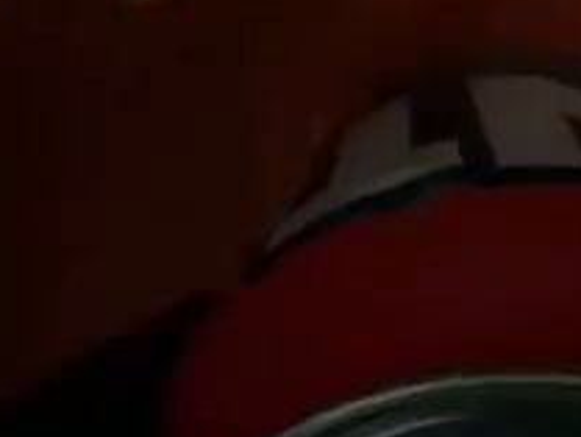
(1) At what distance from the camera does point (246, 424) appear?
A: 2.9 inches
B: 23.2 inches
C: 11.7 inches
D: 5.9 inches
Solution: A
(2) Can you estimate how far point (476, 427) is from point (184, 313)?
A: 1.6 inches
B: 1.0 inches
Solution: A
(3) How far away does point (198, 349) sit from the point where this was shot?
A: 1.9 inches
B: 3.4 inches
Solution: B
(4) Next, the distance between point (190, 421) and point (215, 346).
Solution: 0.3 inches
